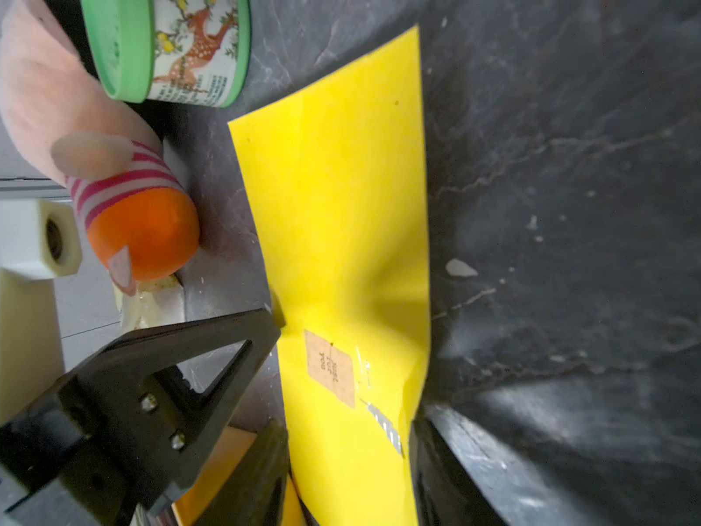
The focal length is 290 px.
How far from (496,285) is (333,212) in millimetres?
66

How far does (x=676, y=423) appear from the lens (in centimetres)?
6.0

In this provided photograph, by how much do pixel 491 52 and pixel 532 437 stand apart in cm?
9.5

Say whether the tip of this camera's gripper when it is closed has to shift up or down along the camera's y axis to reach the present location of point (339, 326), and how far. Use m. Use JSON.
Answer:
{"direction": "up", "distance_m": 0.025}

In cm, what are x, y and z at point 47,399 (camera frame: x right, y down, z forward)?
(-10.3, 4.3, 10.1)

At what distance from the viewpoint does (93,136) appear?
16.3cm

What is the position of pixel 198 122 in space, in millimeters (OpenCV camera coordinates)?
(-101, -87, 198)

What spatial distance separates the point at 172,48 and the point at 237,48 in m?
0.027

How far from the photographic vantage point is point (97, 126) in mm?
180

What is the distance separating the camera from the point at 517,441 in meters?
0.085

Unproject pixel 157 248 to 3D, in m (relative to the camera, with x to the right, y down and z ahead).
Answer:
(-0.126, -0.009, 0.194)

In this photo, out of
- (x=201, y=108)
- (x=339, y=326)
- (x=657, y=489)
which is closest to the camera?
(x=657, y=489)

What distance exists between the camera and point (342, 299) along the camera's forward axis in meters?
0.126

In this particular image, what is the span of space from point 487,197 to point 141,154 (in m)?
0.211

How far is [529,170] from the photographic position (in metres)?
0.069

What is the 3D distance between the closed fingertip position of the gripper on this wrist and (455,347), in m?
0.041

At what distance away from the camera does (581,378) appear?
7.0 centimetres

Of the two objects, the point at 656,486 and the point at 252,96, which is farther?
the point at 252,96

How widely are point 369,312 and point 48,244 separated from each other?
0.135m

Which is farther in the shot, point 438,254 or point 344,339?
point 344,339

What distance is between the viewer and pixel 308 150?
12.3 cm

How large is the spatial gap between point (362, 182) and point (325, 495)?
16.4 cm

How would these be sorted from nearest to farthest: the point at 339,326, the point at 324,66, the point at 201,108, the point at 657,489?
1. the point at 657,489
2. the point at 324,66
3. the point at 339,326
4. the point at 201,108

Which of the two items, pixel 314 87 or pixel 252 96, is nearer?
pixel 314 87

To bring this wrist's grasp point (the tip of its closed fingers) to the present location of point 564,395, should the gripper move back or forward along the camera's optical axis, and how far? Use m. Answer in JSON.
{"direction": "back", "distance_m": 0.022}

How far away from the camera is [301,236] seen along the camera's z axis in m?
0.139

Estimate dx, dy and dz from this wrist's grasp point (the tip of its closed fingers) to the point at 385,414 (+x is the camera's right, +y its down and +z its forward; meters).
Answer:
(0.013, 0.006, 0.024)
